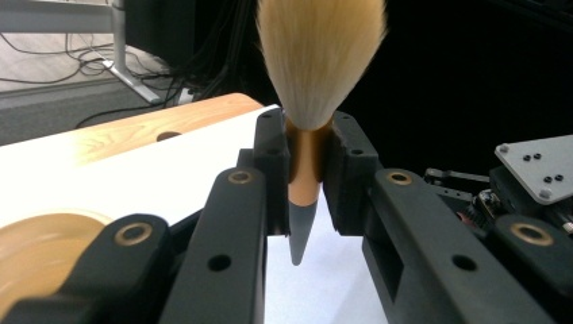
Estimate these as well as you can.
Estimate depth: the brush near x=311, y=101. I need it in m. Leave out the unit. 0.089
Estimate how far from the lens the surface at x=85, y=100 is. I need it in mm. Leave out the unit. 1515
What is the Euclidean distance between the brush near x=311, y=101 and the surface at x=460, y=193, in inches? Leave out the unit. 9.4
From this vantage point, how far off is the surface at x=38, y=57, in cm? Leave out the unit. 168.8
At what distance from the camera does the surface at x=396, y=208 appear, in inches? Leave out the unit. 2.7
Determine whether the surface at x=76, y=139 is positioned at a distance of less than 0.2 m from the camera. No
